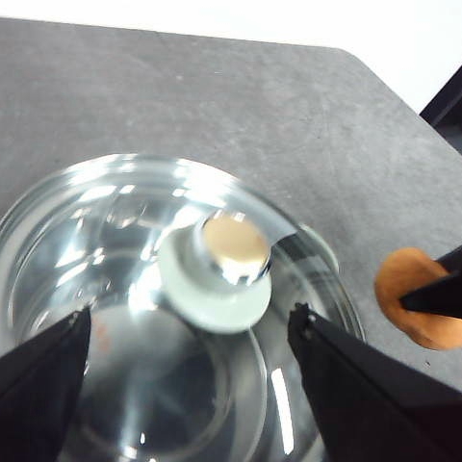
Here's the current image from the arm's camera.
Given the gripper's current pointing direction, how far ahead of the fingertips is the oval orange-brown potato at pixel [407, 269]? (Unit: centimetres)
16.8
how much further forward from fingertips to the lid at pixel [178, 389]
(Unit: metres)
0.171
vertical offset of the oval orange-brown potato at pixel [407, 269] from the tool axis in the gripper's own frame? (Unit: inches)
2.5 down
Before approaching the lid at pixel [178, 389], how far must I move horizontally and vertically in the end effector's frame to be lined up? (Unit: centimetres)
1.0 to the left, then 17.1 down
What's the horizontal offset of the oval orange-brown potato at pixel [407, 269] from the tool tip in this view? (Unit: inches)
6.1 to the right
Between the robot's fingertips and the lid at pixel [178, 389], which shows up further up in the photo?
the robot's fingertips
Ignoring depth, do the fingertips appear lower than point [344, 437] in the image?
no
